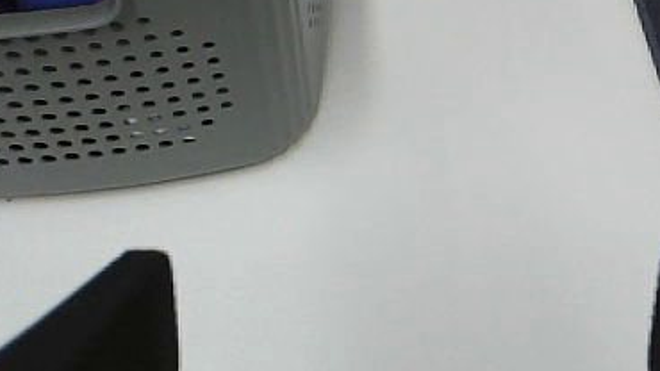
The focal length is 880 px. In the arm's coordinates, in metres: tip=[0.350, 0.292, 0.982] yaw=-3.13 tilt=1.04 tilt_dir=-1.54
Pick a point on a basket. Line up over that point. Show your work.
Basket: pixel (111, 65)
Where the gripper would land: below the picture
Offset right in the picture ≈ -0.122 m
Offset up in the picture ≈ 0.173 m
Picture right, in the arm's axes = (cos(yaw), sin(yaw)) = (cos(-3.13), sin(-3.13)) = (-1.000, -0.012)
Picture up, in the arm's axes = (-sin(yaw), cos(yaw)) = (0.012, -1.000)
Move = offset right · picture right + offset up · picture up = -0.122 · (-1.000, -0.012) + 0.173 · (0.012, -1.000) = (0.124, -0.172) m
New position = tip + move = (0.350, 0.292) + (0.124, -0.172) = (0.474, 0.120) m
Distance to move = √(0.124² + (-0.172)²) = 0.212 m
Lined up already (within 0.02 m)? 0.212 ≥ 0.02, so no
